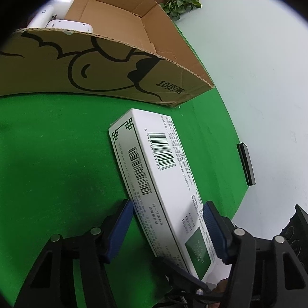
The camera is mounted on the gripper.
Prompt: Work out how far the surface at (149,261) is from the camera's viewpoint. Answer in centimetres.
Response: 11.3 centimetres

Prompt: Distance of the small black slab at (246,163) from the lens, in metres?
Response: 0.485 metres

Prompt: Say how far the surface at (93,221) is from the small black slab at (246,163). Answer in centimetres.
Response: 56.2 centimetres

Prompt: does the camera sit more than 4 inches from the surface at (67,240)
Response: no

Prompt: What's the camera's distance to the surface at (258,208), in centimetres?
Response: 48.6 centimetres

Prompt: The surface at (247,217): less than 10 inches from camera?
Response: no

